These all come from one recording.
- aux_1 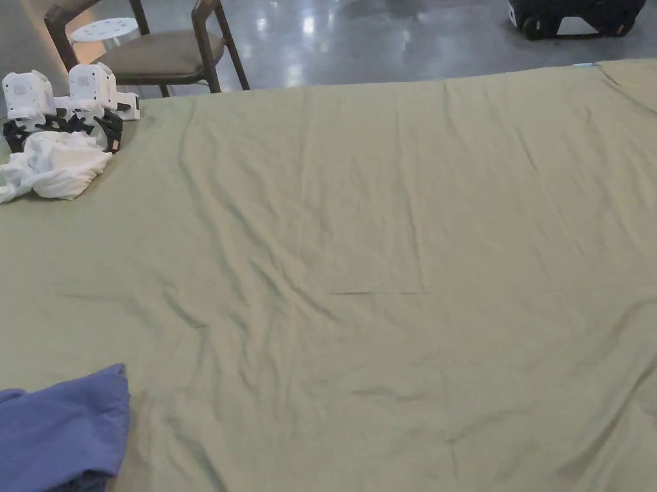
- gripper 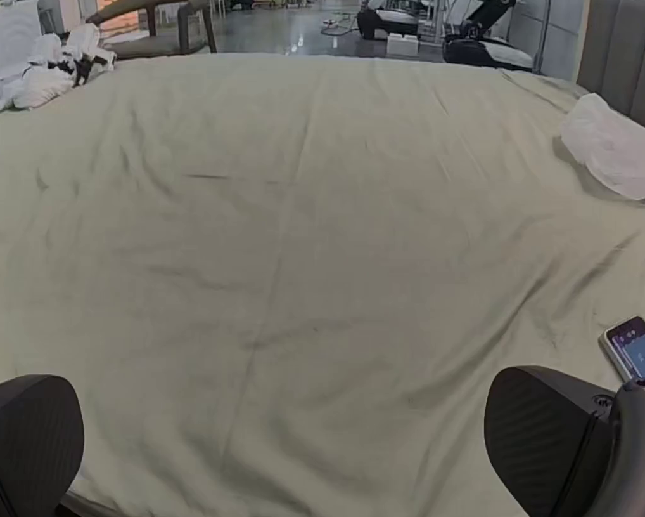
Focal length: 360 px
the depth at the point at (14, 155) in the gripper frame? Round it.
0.48m
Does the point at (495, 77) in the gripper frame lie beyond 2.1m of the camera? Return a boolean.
false
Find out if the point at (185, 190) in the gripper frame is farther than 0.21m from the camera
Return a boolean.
true
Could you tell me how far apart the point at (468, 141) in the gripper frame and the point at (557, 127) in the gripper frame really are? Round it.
0.28m
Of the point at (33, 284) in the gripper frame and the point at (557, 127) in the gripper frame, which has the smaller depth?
the point at (33, 284) in the gripper frame
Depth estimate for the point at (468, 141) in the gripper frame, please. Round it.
0.55m
